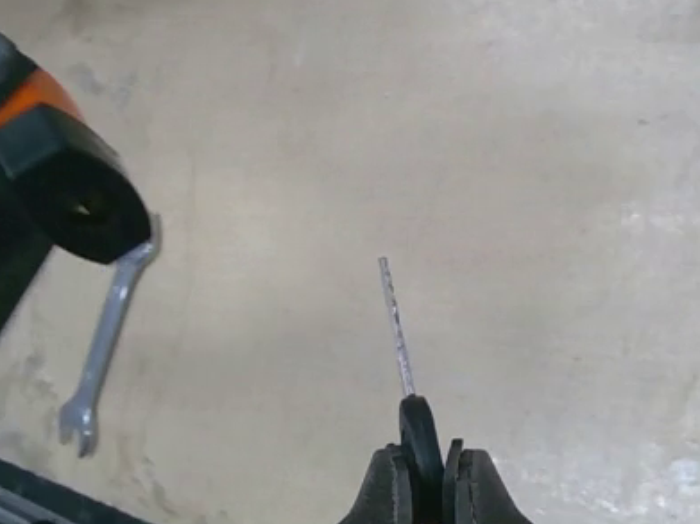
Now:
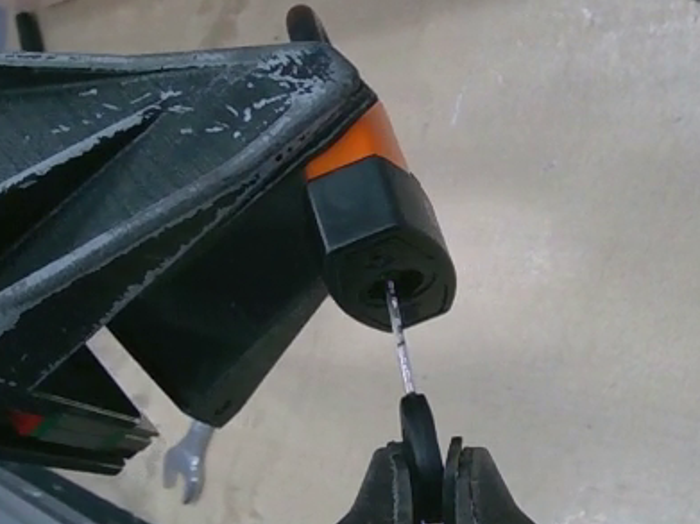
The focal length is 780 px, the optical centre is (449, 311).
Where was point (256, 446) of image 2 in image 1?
[143, 394]
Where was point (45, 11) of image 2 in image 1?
out of view
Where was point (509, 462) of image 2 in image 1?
[364, 384]
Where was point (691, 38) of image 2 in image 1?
out of view
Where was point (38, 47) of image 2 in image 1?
out of view
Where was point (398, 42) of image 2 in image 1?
out of view
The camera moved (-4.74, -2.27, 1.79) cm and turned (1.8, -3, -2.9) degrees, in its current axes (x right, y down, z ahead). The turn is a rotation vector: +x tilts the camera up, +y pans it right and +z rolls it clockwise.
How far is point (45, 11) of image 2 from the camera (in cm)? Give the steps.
In image 1: out of view, so can't triangulate
Estimated depth ≈ 57.3 cm
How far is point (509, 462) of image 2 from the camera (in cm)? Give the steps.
In image 1: (364, 384)
Lens distortion: small
With the camera's turn undone = (364, 384) rotated by (-1.8, 3, 2.9) degrees = (401, 405)
Disparity in x = 401 - 509 = -108 px
Pixels from centre = 401 - 449 = -48 px
Depth = (focal length · move right - pixels from centre · move ahead) / disparity = (780 · (-4.74) - (-48) · 1.79) / (-108) = (-3697.2 - (-85.92)) / (-108) = -3611.28 / (-108) = 33.4 cm
